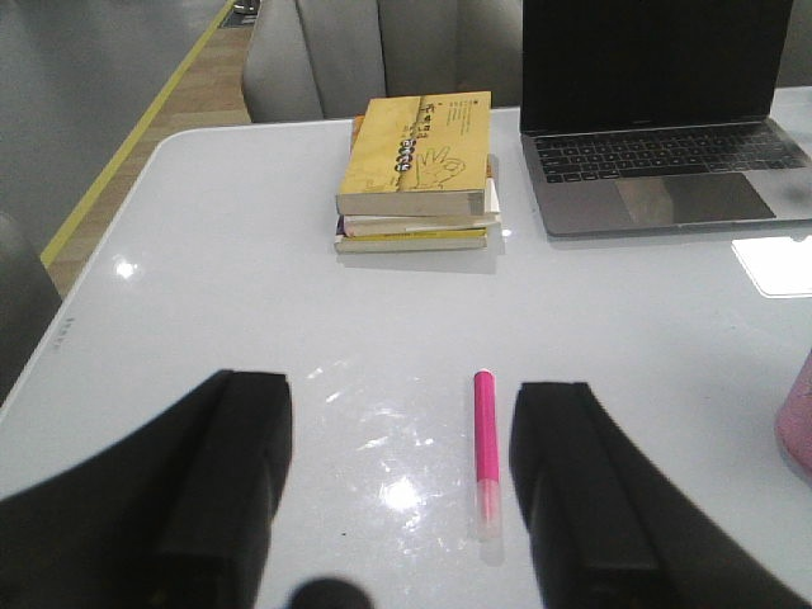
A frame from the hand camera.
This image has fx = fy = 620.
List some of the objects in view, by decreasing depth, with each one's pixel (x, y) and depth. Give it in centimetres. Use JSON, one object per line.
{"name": "gray chair", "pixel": [306, 60], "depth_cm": 104.5}
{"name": "laptop", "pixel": [647, 116], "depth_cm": 76.5}
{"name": "gray chair", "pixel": [29, 300], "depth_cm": 74.3}
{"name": "book", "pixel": [426, 155], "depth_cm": 63.9}
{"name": "book", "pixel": [354, 226], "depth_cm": 62.0}
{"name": "book", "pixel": [472, 237], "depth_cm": 61.3}
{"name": "pink marker pen", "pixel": [487, 472], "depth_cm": 41.6}

